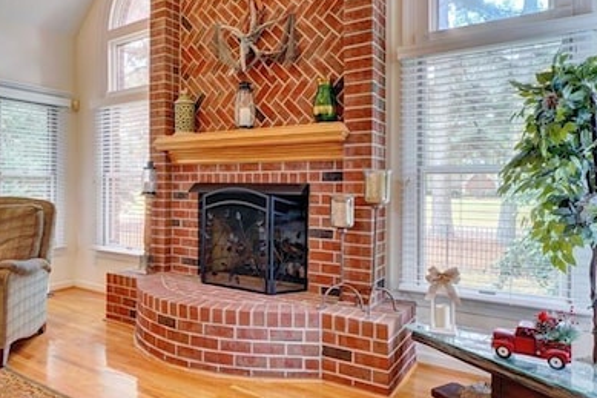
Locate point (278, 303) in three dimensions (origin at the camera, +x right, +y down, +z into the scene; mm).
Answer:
(-141, 663, 2827)

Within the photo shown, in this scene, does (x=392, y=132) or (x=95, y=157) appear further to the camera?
(x=95, y=157)

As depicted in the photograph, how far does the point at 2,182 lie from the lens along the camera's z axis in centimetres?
416

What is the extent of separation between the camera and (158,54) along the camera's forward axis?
366 cm

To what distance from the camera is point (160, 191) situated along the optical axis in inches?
146

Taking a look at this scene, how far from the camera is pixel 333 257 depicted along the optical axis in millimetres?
3041

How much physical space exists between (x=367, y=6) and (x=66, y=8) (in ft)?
11.5

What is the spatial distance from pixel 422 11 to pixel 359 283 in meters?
1.84

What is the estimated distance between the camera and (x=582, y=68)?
214 cm

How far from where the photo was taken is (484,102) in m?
2.83

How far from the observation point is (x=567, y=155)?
216cm

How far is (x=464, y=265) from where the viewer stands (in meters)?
2.95

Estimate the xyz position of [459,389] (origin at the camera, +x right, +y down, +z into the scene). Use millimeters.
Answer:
(863, 1035, 2545)

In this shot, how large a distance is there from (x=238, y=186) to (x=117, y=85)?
7.45 feet

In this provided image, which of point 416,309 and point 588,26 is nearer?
point 588,26

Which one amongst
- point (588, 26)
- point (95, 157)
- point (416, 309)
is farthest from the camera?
point (95, 157)

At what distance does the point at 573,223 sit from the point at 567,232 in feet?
0.16

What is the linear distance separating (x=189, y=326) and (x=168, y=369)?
1.02 ft

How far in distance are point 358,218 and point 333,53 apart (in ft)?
3.86

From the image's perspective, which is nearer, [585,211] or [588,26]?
[585,211]

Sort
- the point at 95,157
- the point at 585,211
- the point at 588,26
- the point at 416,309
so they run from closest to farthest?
the point at 585,211 < the point at 588,26 < the point at 416,309 < the point at 95,157

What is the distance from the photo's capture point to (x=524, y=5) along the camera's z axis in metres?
2.74

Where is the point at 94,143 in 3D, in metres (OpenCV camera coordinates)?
(-2.29, -0.62, 4.67)
